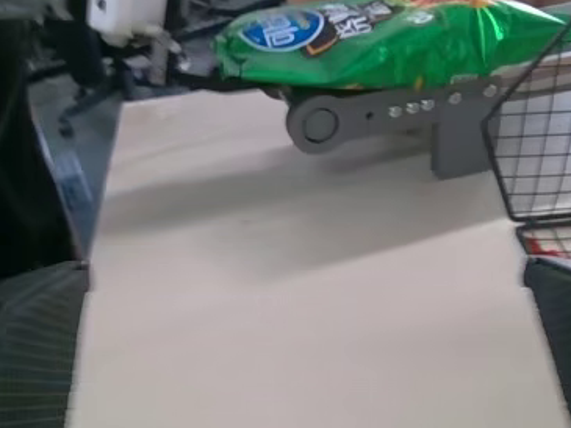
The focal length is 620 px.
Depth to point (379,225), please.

392 mm

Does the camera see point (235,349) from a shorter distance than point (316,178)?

Yes

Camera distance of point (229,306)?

340 mm

